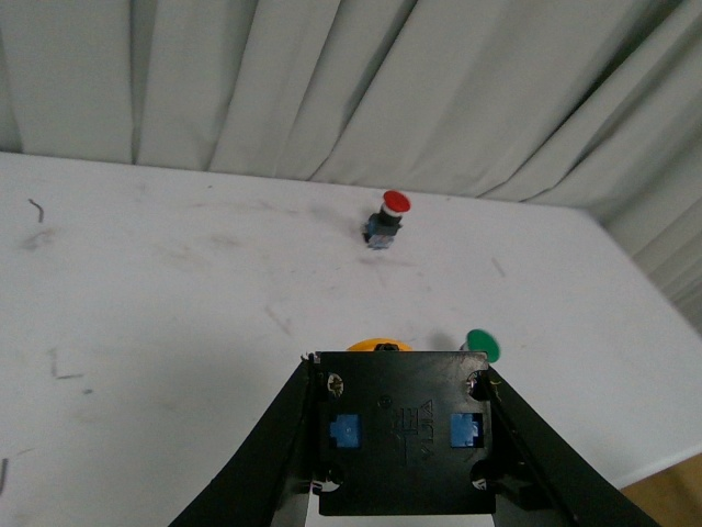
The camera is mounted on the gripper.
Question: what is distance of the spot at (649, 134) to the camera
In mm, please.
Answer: I'd say 719 millimeters.

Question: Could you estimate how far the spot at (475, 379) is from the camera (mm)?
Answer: It's 89 millimeters away.

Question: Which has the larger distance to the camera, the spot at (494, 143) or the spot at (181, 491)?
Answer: The spot at (494, 143), I'd say.

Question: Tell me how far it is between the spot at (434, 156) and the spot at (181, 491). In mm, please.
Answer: It comes to 529 millimeters.

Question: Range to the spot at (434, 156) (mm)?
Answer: 649 millimeters, roughly.

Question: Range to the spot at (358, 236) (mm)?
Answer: Around 594 millimeters.

